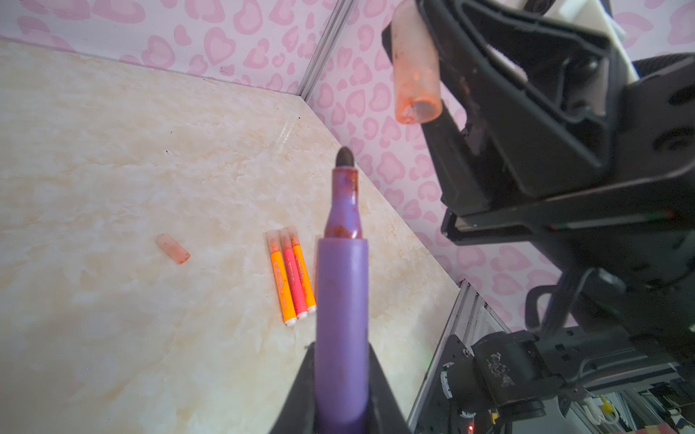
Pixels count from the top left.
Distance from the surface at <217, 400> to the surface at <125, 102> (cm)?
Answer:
42 cm
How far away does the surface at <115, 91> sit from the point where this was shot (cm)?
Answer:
39 cm
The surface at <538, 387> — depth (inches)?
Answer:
11 in
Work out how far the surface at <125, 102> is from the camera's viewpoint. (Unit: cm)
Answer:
38 cm
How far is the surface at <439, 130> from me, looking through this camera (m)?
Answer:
0.10 m
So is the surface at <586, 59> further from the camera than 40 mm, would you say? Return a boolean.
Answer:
true
